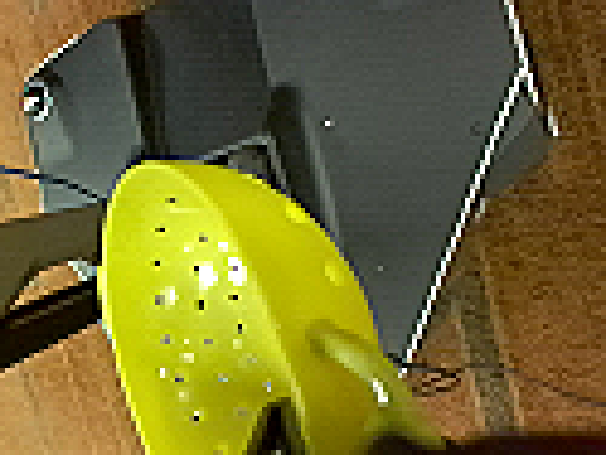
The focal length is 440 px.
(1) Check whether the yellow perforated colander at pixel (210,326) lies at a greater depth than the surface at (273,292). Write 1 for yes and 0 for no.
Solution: 1
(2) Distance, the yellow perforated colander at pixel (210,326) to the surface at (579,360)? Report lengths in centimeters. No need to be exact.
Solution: The distance is about 67 centimeters.
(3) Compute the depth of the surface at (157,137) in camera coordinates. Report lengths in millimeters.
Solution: It's about 566 millimeters away.
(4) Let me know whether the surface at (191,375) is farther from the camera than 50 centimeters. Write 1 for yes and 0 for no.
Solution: 0
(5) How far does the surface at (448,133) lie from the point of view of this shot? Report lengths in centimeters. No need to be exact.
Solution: Roughly 40 centimeters.
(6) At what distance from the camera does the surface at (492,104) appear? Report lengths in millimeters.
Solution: About 385 millimeters.
